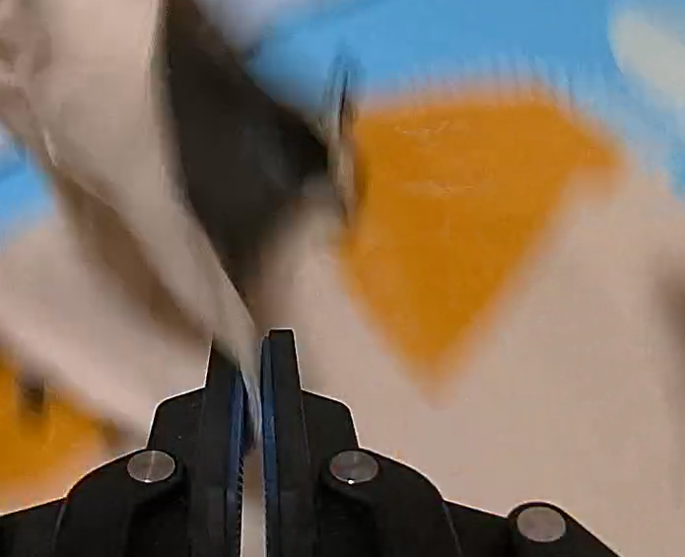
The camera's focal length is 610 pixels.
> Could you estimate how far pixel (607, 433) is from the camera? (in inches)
11 inches.
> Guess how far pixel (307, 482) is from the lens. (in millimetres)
81 millimetres.
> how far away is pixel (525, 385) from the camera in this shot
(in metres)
0.29 metres.
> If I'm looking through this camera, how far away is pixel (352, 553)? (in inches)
3 inches.
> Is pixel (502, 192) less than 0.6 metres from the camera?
Yes.
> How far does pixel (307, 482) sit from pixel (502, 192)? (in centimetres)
30 centimetres.
